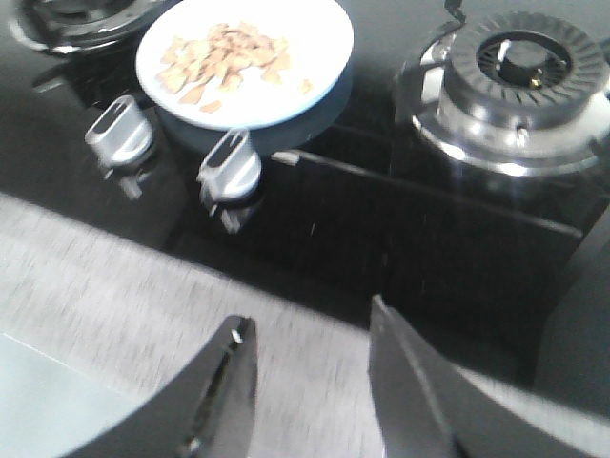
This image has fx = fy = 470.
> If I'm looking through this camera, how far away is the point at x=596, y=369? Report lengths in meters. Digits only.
0.260
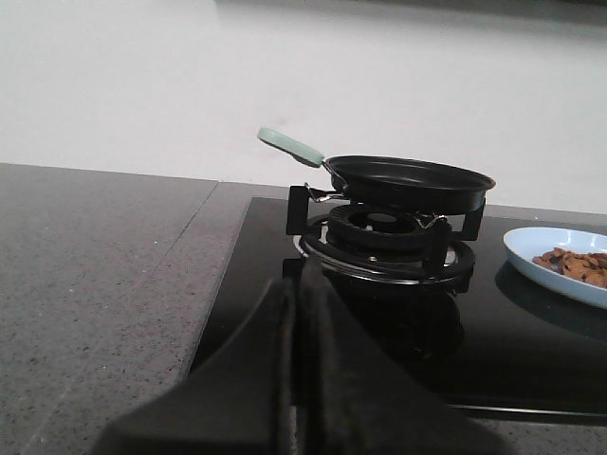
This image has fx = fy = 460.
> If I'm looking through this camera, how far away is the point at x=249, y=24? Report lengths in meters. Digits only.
0.679
